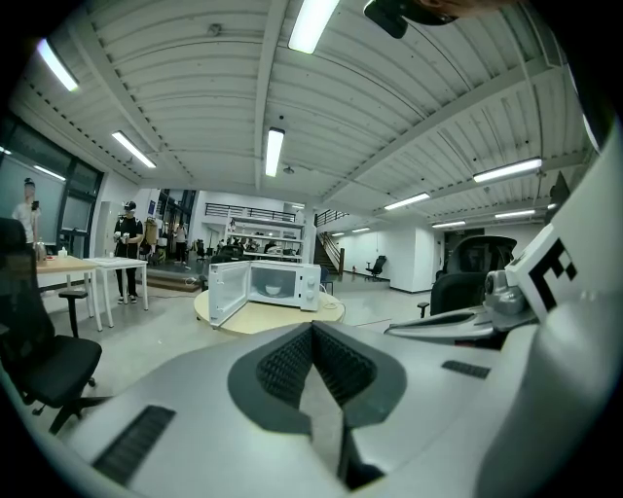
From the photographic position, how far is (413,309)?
2.93 m

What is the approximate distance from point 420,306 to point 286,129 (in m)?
3.00

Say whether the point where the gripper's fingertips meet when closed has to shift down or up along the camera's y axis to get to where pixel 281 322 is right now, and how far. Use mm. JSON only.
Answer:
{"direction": "down", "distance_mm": 304}

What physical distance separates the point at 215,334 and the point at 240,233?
2386 millimetres

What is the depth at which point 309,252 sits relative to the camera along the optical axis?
13.967 feet

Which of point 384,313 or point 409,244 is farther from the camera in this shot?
point 409,244

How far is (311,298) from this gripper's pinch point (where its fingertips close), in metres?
0.74

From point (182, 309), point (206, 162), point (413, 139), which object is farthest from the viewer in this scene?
point (206, 162)

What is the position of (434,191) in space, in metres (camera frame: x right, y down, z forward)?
(3.248, -1.485, 2.982)

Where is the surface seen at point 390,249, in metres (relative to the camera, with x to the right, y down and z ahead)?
(3.138, 0.054, 5.238)

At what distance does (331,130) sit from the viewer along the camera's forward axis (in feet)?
6.09

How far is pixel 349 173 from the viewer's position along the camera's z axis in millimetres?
3044

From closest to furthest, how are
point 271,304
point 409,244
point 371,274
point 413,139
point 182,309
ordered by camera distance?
point 271,304, point 413,139, point 182,309, point 409,244, point 371,274

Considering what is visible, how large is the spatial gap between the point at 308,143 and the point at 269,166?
0.79 m

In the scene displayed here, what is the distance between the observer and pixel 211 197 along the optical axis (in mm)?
4573

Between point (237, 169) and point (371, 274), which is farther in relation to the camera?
point (371, 274)

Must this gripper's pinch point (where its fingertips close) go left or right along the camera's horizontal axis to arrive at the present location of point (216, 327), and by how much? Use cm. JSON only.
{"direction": "left", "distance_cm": 40.0}

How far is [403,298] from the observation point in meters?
3.92

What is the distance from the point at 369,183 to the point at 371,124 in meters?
1.76

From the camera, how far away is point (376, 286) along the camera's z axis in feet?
16.46

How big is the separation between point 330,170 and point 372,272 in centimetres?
402.7

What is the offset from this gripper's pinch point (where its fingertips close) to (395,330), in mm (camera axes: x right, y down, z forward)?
(80, 30, 15)

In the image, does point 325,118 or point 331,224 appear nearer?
point 325,118

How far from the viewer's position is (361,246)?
18.386ft

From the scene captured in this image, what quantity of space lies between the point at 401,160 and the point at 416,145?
0.46 m

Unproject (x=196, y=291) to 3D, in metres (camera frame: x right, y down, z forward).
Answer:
(-2.773, 1.061, 2.991)

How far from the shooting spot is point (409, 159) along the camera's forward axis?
6.988 feet
